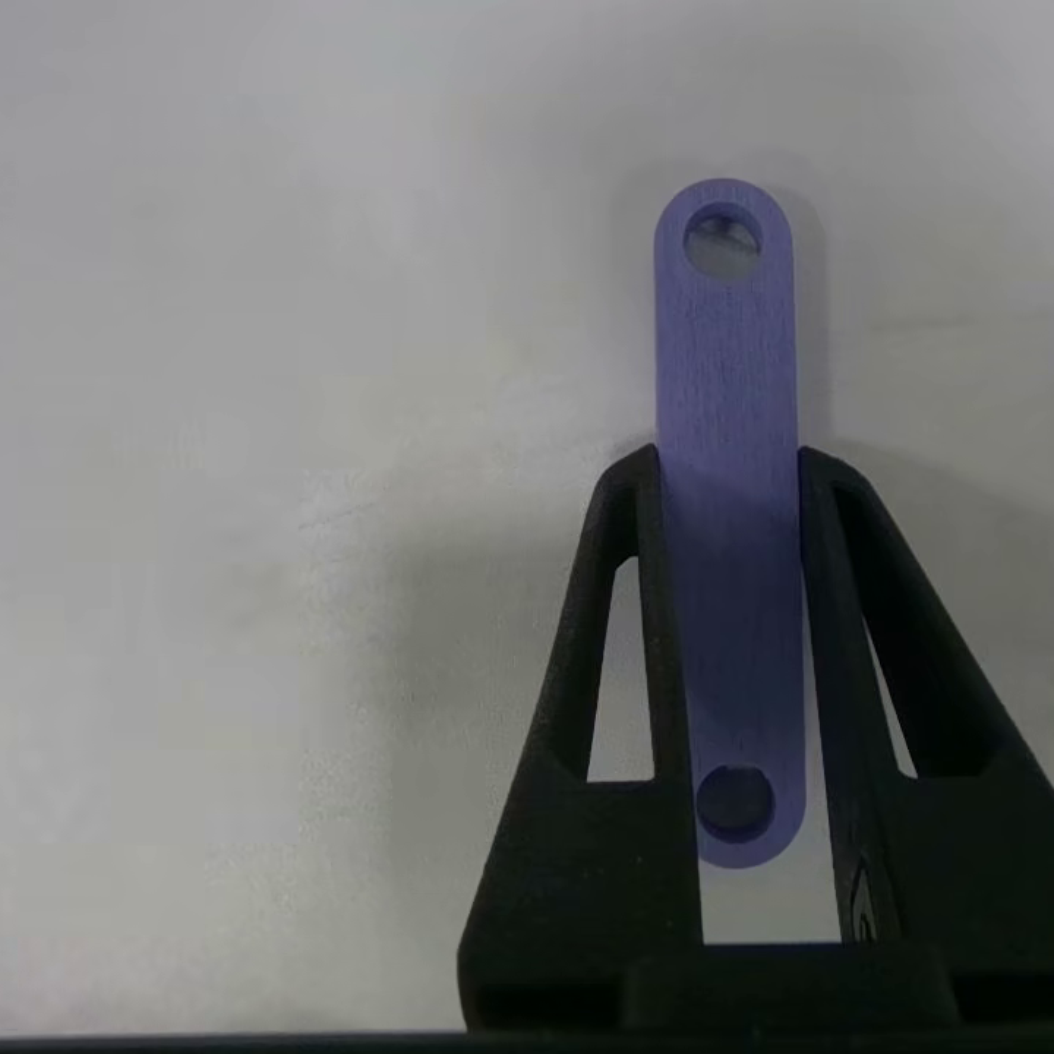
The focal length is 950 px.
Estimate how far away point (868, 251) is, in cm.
13.1
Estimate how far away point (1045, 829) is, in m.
0.074
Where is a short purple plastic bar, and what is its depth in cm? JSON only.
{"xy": [722, 316], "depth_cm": 12.1}
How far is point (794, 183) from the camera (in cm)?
13.2
